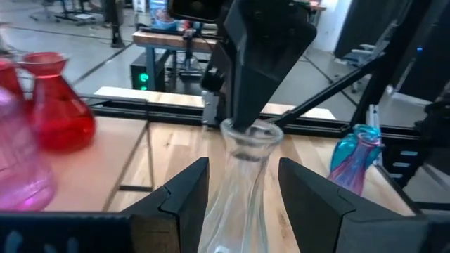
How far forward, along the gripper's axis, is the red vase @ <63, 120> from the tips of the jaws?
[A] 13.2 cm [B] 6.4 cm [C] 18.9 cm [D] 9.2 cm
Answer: A
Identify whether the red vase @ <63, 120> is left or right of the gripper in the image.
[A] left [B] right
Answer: A
